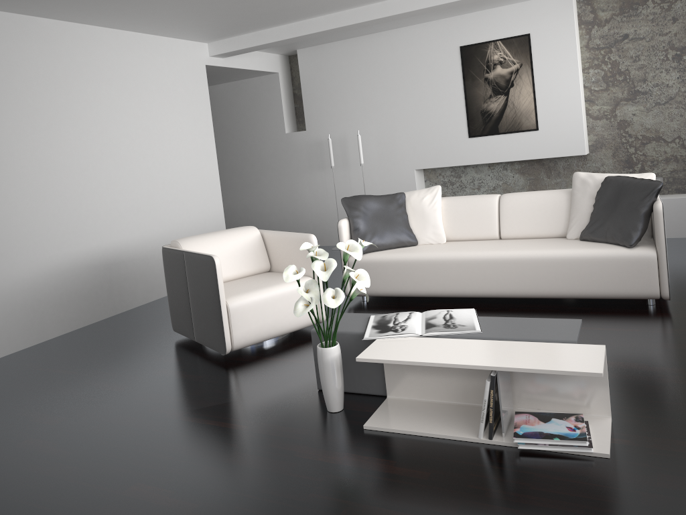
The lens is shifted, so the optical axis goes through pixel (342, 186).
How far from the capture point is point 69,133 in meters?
4.82

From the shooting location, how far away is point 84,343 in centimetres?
433

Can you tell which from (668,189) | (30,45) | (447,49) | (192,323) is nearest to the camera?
(192,323)

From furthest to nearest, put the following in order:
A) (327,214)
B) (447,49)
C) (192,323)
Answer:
(327,214)
(447,49)
(192,323)

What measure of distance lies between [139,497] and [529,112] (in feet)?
17.0

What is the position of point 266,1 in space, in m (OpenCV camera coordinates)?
(-0.64, -1.55, 4.95)

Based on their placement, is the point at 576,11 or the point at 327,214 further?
the point at 327,214

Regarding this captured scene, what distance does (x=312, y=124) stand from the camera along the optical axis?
7.42m

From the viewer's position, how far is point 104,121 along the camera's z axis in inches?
202

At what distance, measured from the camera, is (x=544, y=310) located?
3.89 meters

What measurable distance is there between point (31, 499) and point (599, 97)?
584cm

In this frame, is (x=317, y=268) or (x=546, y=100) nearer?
(x=317, y=268)

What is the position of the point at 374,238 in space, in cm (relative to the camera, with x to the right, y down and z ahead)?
(24, 40, 457)

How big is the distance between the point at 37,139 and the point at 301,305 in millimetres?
3131

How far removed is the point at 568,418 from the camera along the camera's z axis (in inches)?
91.8

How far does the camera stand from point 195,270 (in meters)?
3.72

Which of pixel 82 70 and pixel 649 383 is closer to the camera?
pixel 649 383

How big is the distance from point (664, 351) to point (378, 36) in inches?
189

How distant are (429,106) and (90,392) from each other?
4.61m

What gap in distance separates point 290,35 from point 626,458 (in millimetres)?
4785

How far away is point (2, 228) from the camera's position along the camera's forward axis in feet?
14.0

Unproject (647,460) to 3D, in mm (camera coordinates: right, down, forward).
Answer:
(1072, 962, 2076)

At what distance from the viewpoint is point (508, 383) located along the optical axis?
2.43 metres
